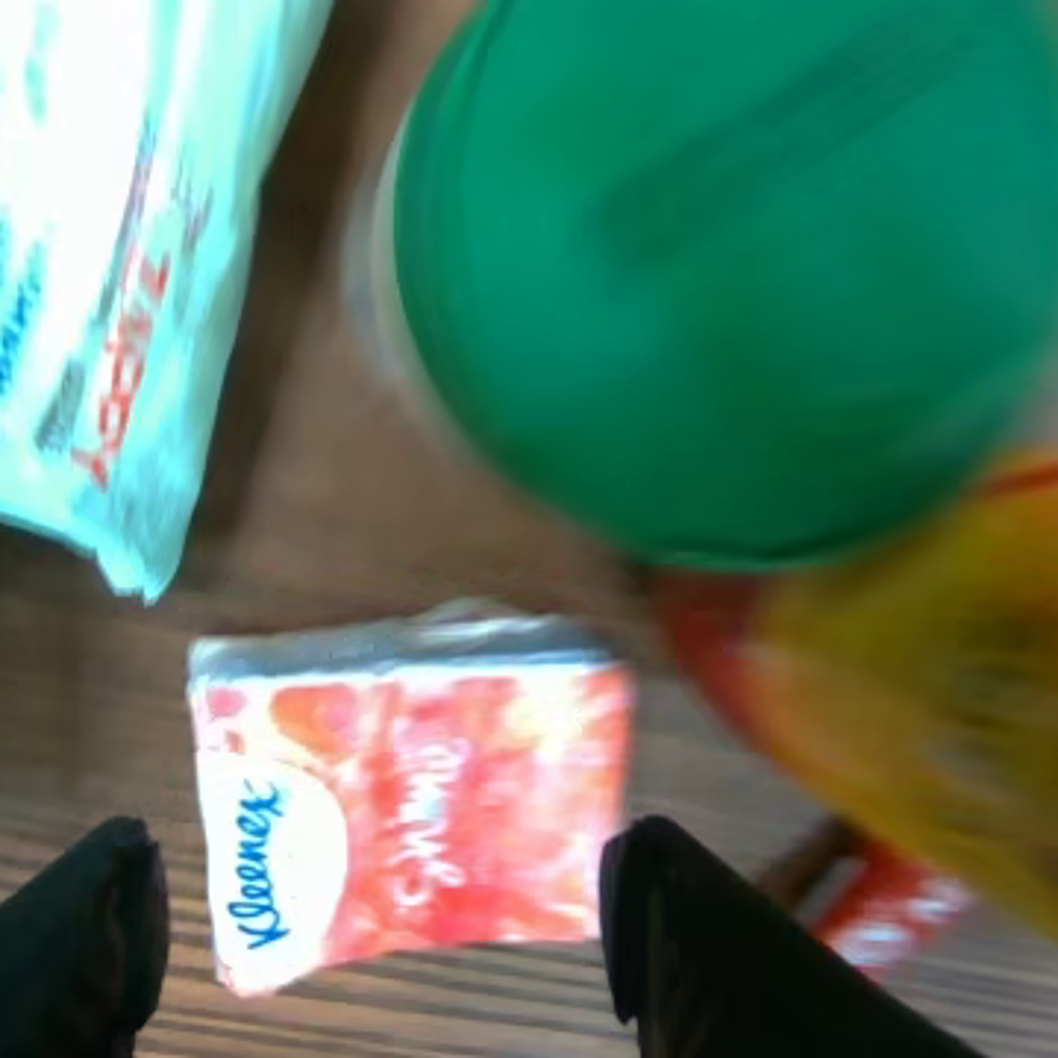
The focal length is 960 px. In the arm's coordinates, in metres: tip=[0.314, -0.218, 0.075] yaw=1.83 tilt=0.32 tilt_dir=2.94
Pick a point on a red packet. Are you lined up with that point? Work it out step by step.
Red packet: at (409, 739)
Going straight down, the gripper lands at: (340, 694)
Gap right in the picture ≈ 0.012 m
Gap up in the picture ≈ -0.007 m
Picture right, in the arm's axes = (cos(yaw), sin(yaw)) = (cos(1.83), sin(1.83)) = (-0.256, 0.967)
Picture up, in the arm's axes = (-sin(yaw), cos(yaw)) = (-0.967, -0.256)
Move = gap right × picture right + gap up × picture up = 0.012 × (-0.256, 0.967) + (-0.007) × (-0.967, -0.256) = (0.004, 0.013) m
Target = tip + move = (0.314, -0.218) + (0.004, 0.013) = (0.318, -0.205) m
Distance to move = √(0.004² + 0.013²) = 0.014 m
Lined up (within 0.02 m)? 0.014 < 0.02, so yes
